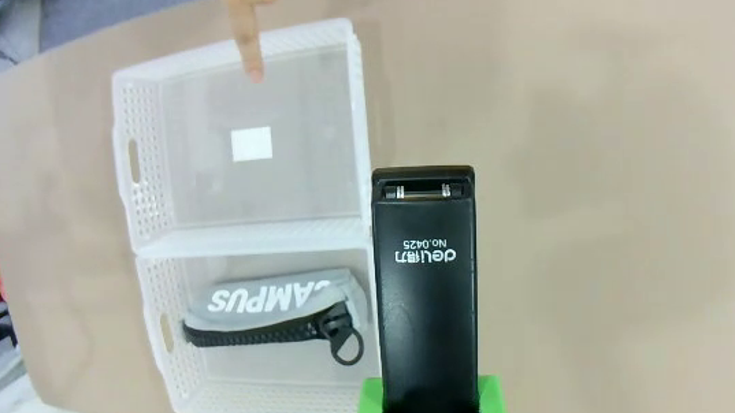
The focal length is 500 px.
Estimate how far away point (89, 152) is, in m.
0.557
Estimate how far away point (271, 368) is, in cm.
61.0
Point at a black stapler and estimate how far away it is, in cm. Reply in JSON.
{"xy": [424, 356], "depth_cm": 12.4}
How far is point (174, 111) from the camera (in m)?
0.528
